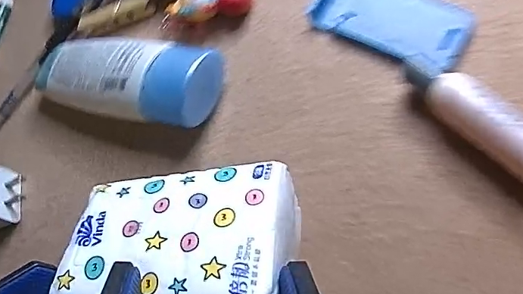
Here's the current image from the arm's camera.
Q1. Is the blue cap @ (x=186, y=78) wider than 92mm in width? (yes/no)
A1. no

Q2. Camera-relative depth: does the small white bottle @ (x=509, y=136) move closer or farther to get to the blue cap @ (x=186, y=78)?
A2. farther

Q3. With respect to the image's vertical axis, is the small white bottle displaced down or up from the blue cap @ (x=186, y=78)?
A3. down

